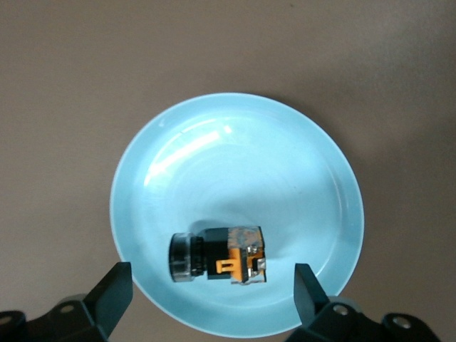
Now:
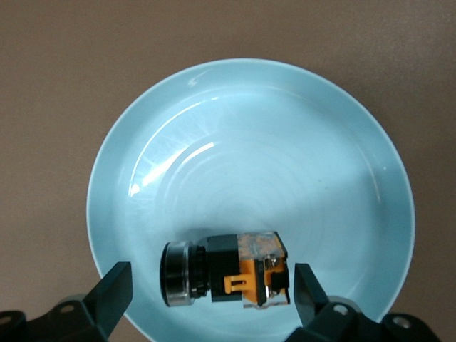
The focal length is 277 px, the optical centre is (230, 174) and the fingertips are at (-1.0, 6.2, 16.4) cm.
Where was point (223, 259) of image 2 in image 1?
[216, 248]
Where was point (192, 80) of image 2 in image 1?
[195, 107]
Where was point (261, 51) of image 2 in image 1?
[250, 82]
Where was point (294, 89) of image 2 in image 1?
[274, 115]
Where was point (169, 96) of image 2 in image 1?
[177, 118]
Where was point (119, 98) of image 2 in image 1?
[135, 116]
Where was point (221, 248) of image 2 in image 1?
[215, 239]
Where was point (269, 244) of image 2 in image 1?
[253, 237]
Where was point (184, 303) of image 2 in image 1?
[186, 280]
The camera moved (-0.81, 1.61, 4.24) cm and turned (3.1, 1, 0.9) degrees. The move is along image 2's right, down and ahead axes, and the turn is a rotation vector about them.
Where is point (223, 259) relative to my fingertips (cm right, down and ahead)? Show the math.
Same point in image 1: (216, 248)
Lens distortion: small
With the camera's turn undone = (216, 248) rotated by (-3.1, -1, -0.9) degrees = (212, 265)
Shift in x = 212 - 223 = -11 px
Pixels from centre = 212 - 230 = -18 px
Depth = (focal length · move right - pixels from centre · move ahead) / shift = (277 · (-0.81) - (-18) · 4.24) / (-11) = (-224.37 - (-76.32)) / (-11) = -148.05 / (-11) = 13.5 cm
Right of the camera = (x - centre x) · depth / focal length = (223 - 230) · 13.5 / 277 = -0.3 cm
Down from the camera = (y - centre y) · depth / focal length = (259 - 174) · 13.5 / 277 = 4.1 cm
From the fingertips = (right, down, depth) - fingertips = (-0.3, 4.1, 13.5) - (-1.0, 6.2, 16.4) = (0.7, -2.1, -2.9) cm
Between the fingers? no
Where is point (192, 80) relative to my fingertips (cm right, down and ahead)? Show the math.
Same point in image 1: (195, 107)
Lens distortion: small
With the camera's turn undone = (195, 107) rotated by (-3.1, -1, -0.9) degrees = (190, 123)
Shift in y = 123 - 80 = 43 px
Pixels from centre = 123 - 174 = -51 px
Depth = (focal length · move down - pixels from centre · move ahead) / shift = (277 · 1.61 - (-51) · 4.24) / 43 = (445.97 - (-216.24)) / 43 = 662.21 / 43 = 15.4 cm
Right of the camera = (x - centre x) · depth / focal length = (192 - 230) · 15.4 / 277 = -2.1 cm
Down from the camera = (y - centre y) · depth / focal length = (80 - 174) · 15.4 / 277 = -5.2 cm
From the fingertips = (right, down, depth) - fingertips = (-2.1, -5.2, 15.4) - (-1.0, 6.2, 16.4) = (-1.1, -11.4, -1.0) cm
Between the fingers? no
